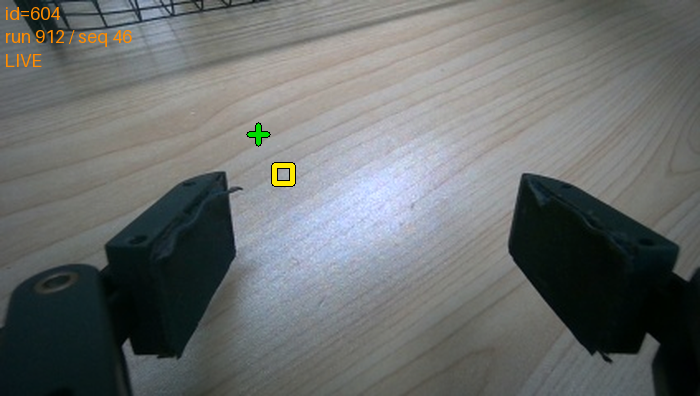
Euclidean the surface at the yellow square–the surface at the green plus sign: 0.02 metres
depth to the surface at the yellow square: 0.13 metres
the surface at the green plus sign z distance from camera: 0.14 metres
